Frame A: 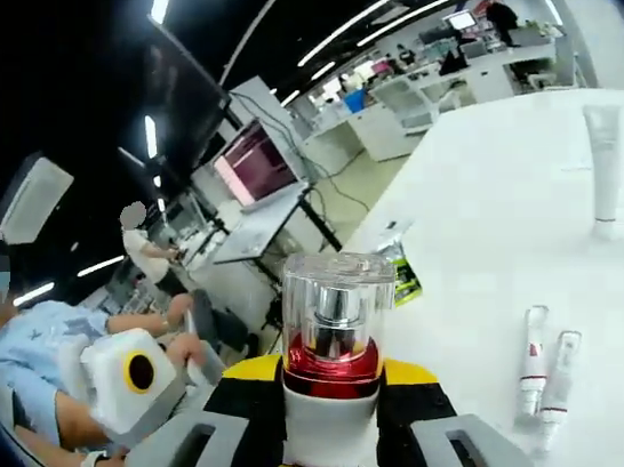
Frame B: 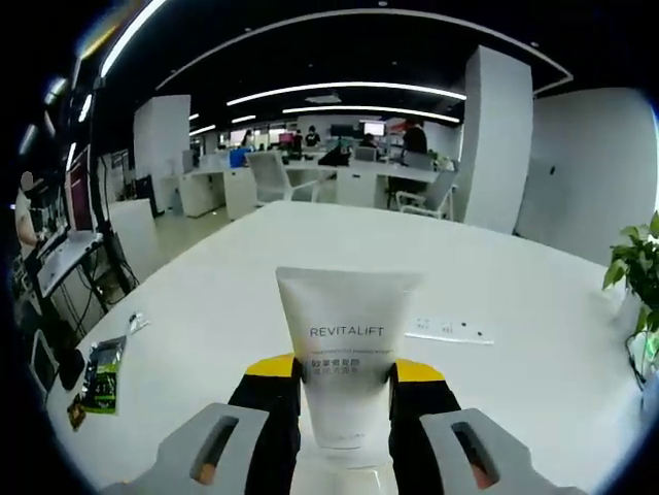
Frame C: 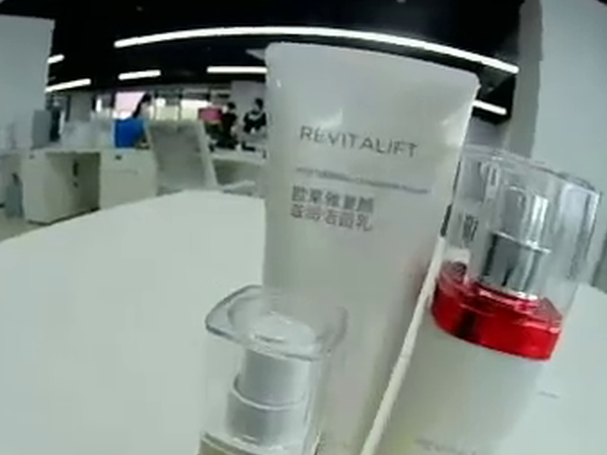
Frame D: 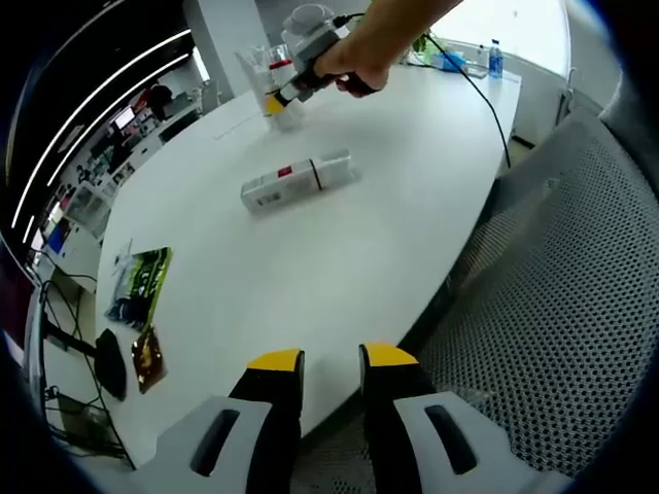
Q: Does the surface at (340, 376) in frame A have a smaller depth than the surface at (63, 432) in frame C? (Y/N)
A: Y
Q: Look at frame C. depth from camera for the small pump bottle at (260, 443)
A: 7.6 cm
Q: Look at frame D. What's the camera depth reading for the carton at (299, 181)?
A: 20.8 cm
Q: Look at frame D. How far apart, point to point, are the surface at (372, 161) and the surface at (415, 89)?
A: 36.1 cm
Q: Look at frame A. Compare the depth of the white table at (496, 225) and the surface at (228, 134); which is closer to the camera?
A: the white table at (496, 225)
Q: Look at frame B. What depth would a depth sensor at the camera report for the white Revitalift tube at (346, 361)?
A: 9.0 cm
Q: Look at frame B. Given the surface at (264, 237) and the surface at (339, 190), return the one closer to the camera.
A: the surface at (264, 237)
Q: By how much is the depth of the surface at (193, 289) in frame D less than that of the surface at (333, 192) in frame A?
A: 291.4 cm
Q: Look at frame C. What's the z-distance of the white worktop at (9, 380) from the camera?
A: 18.3 cm
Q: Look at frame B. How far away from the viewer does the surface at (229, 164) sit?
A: 236.1 cm
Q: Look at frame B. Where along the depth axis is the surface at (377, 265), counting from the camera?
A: 47.4 cm
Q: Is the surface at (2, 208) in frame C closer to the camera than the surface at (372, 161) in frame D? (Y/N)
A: N
